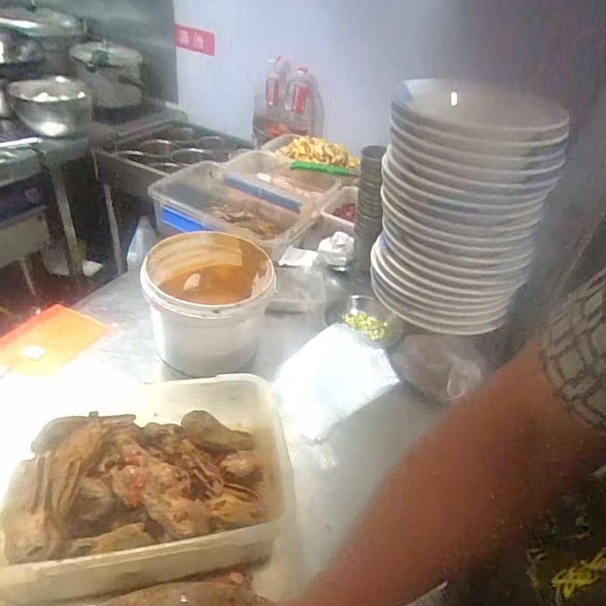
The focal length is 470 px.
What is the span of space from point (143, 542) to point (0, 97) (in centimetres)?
153.8

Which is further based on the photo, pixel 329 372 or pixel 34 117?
pixel 34 117

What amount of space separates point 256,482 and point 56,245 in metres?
1.408

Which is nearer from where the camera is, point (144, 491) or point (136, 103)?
point (144, 491)

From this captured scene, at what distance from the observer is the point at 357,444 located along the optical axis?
0.764 m

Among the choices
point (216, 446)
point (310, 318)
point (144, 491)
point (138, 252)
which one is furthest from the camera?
point (138, 252)

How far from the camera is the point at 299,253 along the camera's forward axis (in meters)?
1.073

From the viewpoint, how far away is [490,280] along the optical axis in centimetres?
83.6

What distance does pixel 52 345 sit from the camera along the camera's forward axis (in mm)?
835

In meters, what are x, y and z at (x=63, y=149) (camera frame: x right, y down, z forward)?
(-0.759, -0.485, 1.478)

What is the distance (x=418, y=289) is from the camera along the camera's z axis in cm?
86.7

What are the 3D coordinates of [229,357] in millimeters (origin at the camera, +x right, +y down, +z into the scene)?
(-128, 95, 811)

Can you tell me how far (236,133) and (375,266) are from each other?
1.786 m

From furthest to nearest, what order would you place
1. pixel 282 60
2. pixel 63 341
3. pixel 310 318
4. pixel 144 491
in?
pixel 282 60 → pixel 310 318 → pixel 63 341 → pixel 144 491

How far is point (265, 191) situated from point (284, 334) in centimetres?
42.5

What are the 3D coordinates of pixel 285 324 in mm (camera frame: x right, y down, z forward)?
(-37, 46, 973)

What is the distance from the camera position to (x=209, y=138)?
197.9cm

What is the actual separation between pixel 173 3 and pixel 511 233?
1.659 metres

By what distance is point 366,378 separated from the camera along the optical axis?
33.63 inches

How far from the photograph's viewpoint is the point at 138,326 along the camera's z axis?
88.3 centimetres

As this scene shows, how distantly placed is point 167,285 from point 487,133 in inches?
23.86

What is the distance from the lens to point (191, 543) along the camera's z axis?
1.647ft

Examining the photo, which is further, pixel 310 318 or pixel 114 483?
pixel 310 318
